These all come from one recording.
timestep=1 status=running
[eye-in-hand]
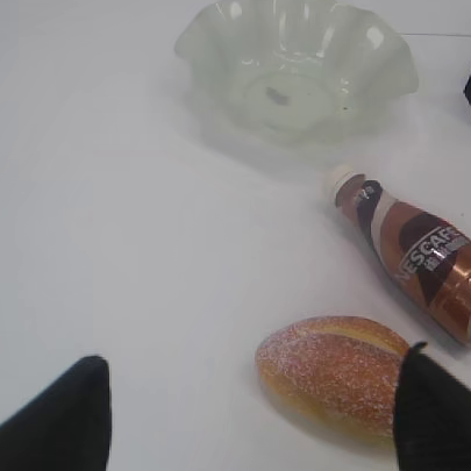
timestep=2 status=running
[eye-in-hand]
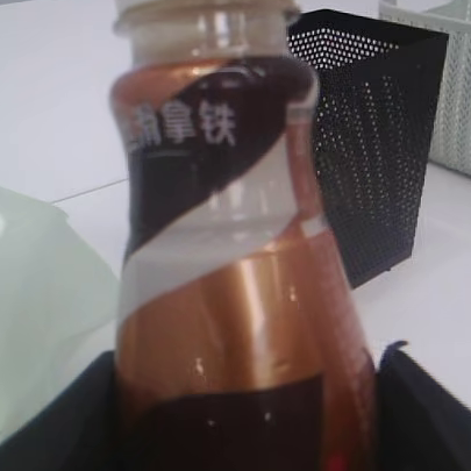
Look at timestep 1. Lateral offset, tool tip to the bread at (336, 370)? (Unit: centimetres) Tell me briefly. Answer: Close to 4.9cm right.
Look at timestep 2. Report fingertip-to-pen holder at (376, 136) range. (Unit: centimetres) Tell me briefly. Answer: approx 13.7cm
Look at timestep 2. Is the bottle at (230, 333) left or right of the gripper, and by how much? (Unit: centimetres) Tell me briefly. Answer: Just about 0.4cm left.
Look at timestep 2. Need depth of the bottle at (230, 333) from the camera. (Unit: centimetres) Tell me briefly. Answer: It's about 8.6cm away.
